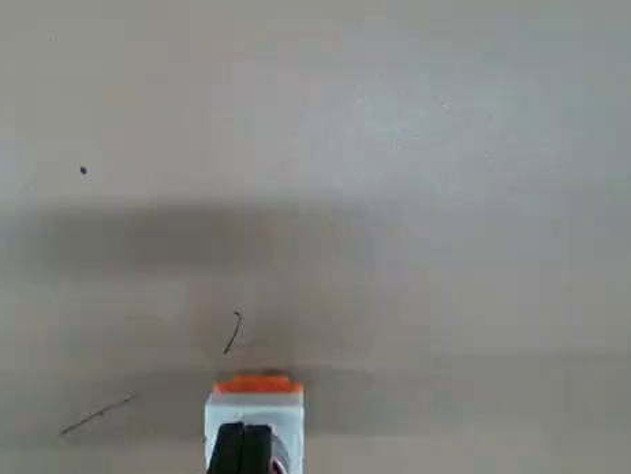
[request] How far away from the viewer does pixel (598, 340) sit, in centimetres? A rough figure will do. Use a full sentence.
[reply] In this image, the depth of pixel (598, 340) is roughly 24 cm.
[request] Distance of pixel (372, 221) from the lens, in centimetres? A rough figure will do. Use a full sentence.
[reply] Pixel (372, 221) lies at roughly 23 cm from the camera.
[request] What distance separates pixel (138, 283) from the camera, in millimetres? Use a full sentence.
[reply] Pixel (138, 283) lies at roughly 232 mm from the camera.
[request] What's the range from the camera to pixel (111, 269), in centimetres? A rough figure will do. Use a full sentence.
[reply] Pixel (111, 269) is at a depth of 23 cm.
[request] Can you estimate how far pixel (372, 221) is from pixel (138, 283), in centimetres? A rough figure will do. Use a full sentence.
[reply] The segment joining pixel (138, 283) and pixel (372, 221) has a length of 11 cm.
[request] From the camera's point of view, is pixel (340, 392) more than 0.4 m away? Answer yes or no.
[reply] No
